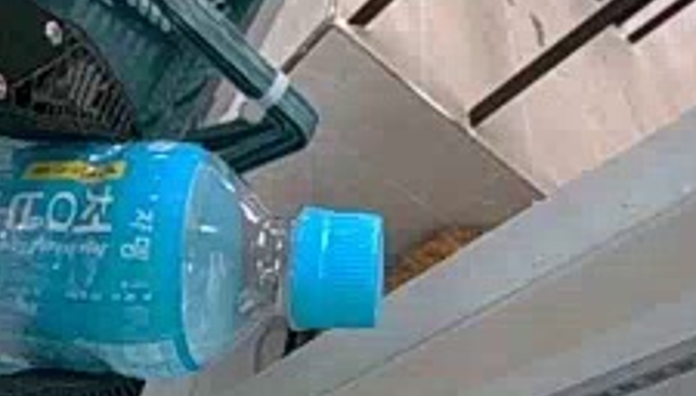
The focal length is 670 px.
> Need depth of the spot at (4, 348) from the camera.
The depth is 17 centimetres.
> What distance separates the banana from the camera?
The camera can't see the banana from here.
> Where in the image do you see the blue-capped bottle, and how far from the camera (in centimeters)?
(1, 245), 17 centimetres
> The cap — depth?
About 18 centimetres from the camera.
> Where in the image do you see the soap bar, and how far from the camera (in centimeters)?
I don't see any soap bar in this image.
